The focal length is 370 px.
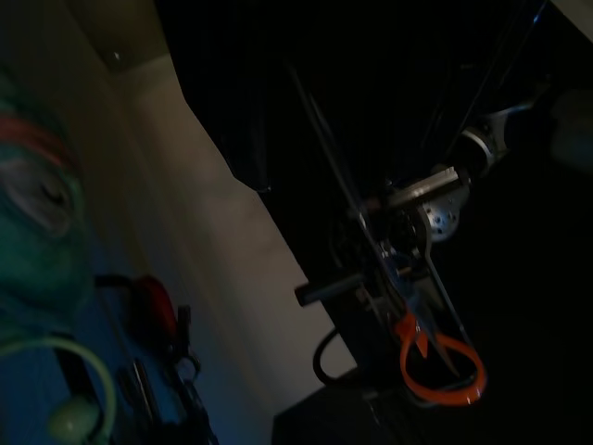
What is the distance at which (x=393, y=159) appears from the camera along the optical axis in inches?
3.48

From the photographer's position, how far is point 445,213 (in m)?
0.302

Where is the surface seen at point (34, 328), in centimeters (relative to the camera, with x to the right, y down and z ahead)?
(-7.3, 2.8, 10.2)

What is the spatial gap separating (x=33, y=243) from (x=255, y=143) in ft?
0.221

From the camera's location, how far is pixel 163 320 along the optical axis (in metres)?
0.238

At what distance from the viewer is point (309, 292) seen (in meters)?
0.217

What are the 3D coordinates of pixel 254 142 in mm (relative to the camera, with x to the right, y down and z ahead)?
(-9, -19, 81)

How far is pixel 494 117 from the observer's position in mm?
334

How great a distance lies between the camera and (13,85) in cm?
11.4

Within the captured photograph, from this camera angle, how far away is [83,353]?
4.28 inches

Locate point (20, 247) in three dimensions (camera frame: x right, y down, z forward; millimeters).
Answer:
(-71, 4, 94)

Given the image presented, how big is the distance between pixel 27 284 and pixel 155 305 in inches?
5.78

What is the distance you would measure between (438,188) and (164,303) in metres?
0.185

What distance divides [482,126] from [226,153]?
0.316 m

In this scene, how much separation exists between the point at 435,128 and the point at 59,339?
0.117 metres

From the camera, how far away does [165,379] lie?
224mm

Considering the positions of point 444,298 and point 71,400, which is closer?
point 71,400

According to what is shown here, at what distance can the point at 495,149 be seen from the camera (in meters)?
0.336

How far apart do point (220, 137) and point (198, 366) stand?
22.7 cm
